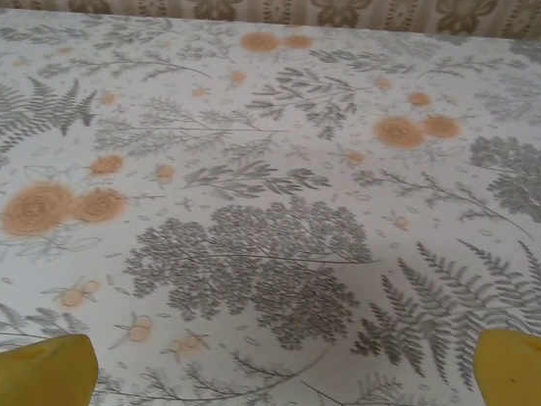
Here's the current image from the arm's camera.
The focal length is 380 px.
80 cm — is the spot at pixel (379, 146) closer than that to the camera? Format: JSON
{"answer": true}
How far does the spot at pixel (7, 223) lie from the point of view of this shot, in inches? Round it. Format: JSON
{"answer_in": 10}
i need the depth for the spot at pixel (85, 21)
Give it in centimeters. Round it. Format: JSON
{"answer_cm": 42}
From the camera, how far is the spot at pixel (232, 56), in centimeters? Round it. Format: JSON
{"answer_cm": 39}
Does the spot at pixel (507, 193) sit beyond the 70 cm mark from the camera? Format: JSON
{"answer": false}
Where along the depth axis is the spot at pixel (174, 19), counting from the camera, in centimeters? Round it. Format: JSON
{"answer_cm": 43}
